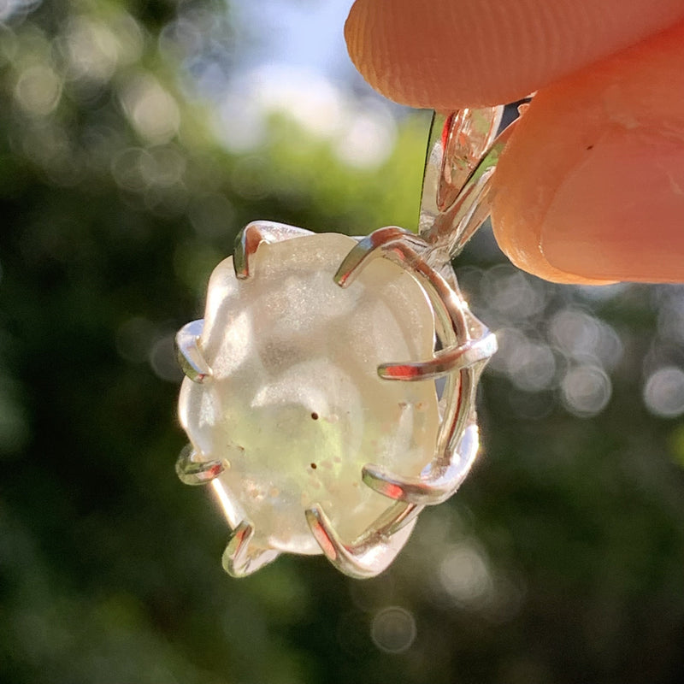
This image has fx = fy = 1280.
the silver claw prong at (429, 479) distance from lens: 7.1 centimetres
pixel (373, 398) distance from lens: 7.2 centimetres
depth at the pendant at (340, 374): 7.2 centimetres
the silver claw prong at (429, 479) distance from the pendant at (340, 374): 0.8 centimetres
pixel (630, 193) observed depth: 6.8 centimetres
